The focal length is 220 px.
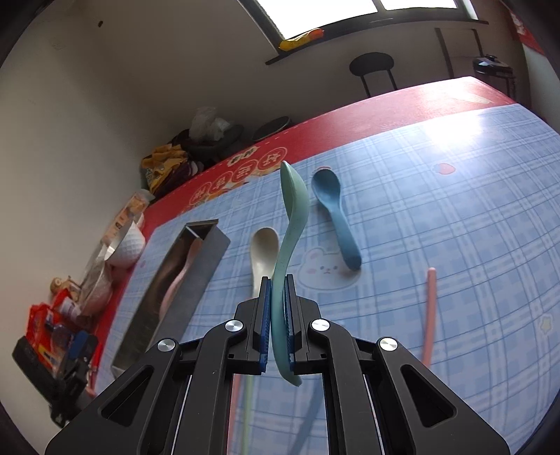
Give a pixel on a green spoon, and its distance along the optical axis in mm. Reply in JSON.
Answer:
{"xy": [294, 210], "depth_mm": 126}

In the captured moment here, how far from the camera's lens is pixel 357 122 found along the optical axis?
365 mm

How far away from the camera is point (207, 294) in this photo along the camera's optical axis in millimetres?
270

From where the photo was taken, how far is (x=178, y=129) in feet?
4.020

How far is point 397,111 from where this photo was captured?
1.060ft

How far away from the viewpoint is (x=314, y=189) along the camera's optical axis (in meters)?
0.269

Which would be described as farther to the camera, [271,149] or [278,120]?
[278,120]

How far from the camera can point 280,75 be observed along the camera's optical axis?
3.104 feet

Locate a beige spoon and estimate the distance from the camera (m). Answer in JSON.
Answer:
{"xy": [264, 252], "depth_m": 0.245}

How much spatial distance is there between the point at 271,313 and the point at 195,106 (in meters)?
1.392

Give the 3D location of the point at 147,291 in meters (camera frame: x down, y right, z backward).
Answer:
(0.089, -0.197, -0.281)

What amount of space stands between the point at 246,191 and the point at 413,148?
0.962 ft

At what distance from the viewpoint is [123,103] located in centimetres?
87.5

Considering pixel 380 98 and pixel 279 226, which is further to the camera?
pixel 380 98

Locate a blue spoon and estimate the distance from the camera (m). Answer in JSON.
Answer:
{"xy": [336, 214], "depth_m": 0.217}

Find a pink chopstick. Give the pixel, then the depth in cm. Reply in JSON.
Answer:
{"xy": [429, 315], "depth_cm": 12.4}

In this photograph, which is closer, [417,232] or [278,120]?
[417,232]

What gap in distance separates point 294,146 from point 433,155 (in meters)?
0.280

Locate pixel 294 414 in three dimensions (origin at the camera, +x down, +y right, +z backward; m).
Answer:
(0.142, 0.015, -0.125)

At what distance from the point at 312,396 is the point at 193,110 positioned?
4.746ft

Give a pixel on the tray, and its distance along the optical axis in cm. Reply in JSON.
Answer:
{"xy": [196, 277], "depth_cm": 26.5}

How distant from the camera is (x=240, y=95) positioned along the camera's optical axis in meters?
1.052
